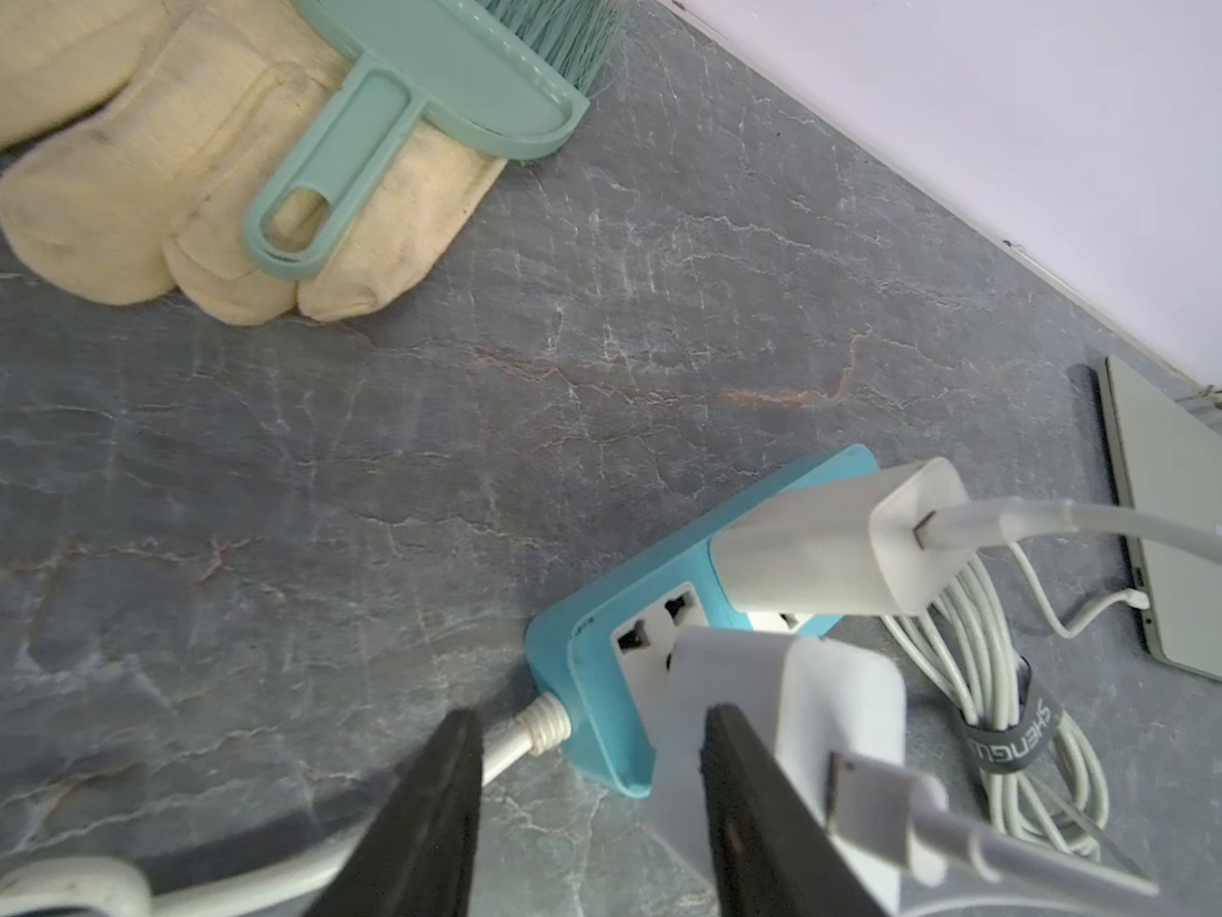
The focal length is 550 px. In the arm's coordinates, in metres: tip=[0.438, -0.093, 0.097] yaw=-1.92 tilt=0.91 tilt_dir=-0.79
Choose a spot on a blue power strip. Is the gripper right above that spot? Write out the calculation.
Blue power strip: pixel (573, 660)
Spot straight below the gripper: (452, 694)
Error right in the picture ≈ 0.026 m
Error up in the picture ≈ 0.008 m
Picture right, in the arm's axes = (cos(yaw), sin(yaw)) = (cos(-1.92), sin(-1.92)) = (-0.342, -0.940)
Picture up, in the arm's axes = (-sin(yaw), cos(yaw)) = (0.940, -0.342)
Move = error right × picture right + error up × picture up = 0.026 × (-0.342, -0.940) + 0.008 × (0.940, -0.342) = (-0.001, -0.027) m
Target = tip + move = (0.438, -0.093) + (-0.001, -0.027) = (0.437, -0.120) m
Length of the move = √((-0.001)² + (-0.027)²) = 0.027 m
Lined up (within 0.02 m)? 0.027 ≥ 0.02, so no
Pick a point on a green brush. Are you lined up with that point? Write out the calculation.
Green brush: pixel (476, 38)
Spot straight below the gripper: (452, 694)
Error right in the picture ≈ -0.013 m (measured in the arm's xy plane; from this camera angle, the point appears right of the landing spot)
Error up in the picture ≈ 0.211 m
Picture right, in the arm's axes = (cos(yaw), sin(yaw)) = (cos(-1.92), sin(-1.92)) = (-0.342, -0.940)
Picture up, in the arm's axes = (-sin(yaw), cos(yaw)) = (0.940, -0.342)
Move = error right × picture right + error up × picture up = -0.013 × (-0.342, -0.940) + 0.211 × (0.940, -0.342) = (0.203, -0.060) m
Target = tip + move = (0.438, -0.093) + (0.203, -0.060) = (0.641, -0.153) m
Length of the move = √(0.203² + (-0.060)²) = 0.212 m
Lined up (within 0.02 m)? 0.212 ≥ 0.02, so no
